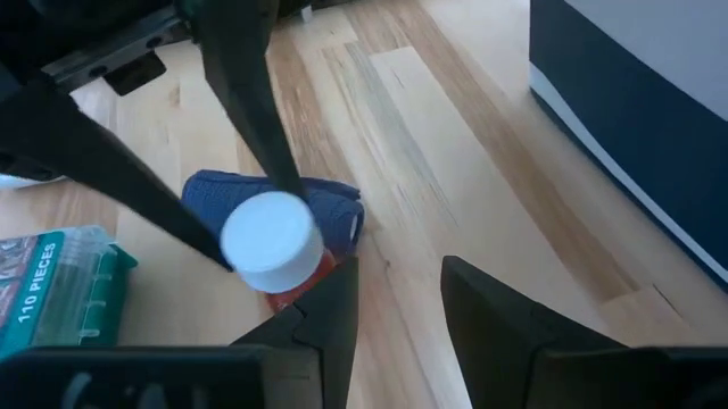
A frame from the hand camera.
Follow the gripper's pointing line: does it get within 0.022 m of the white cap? no
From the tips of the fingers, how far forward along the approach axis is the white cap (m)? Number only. 0.010
